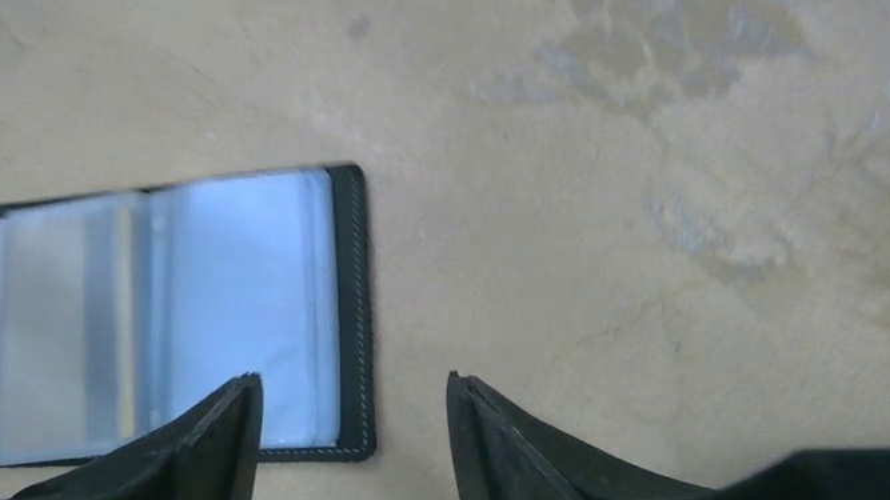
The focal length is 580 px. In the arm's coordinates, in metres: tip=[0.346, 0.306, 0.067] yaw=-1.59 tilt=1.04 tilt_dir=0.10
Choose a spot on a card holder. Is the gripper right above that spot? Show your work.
Card holder: at (170, 288)
Going straight down, the gripper lands at: (383, 413)
Gap right in the picture: about -0.077 m
Gap up in the picture: about 0.045 m
Picture right, in the arm's axes = (cos(yaw), sin(yaw)) = (cos(-1.59), sin(-1.59)) = (-0.019, -1.000)
Picture up, in the arm's axes = (-sin(yaw), cos(yaw)) = (1.000, -0.019)
Move = gap right * picture right + gap up * picture up = -0.077 * (-0.019, -1.000) + 0.045 * (1.000, -0.019) = (0.046, 0.076) m
New position = tip + move = (0.346, 0.306) + (0.046, 0.076) = (0.392, 0.382) m
Distance to move = sqrt(0.046^2 + 0.076^2) = 0.089 m
Lined up (within 0.02 m)? 0.089 >= 0.02, so no
